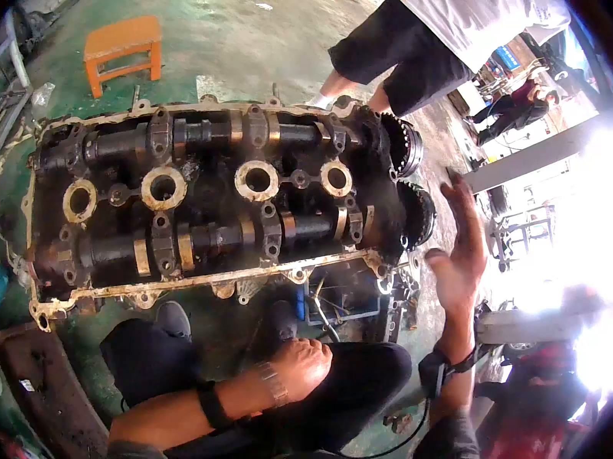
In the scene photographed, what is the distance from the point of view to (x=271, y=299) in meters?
0.701

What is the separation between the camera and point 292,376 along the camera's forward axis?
0.808ft

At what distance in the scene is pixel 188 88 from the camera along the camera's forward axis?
0.728 meters

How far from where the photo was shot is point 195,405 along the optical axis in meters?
0.196

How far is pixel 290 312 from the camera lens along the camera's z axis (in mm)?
734

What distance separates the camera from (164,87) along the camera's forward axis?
67.4 centimetres

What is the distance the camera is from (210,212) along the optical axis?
209 millimetres

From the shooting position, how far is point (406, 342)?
997mm

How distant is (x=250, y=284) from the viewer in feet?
2.213
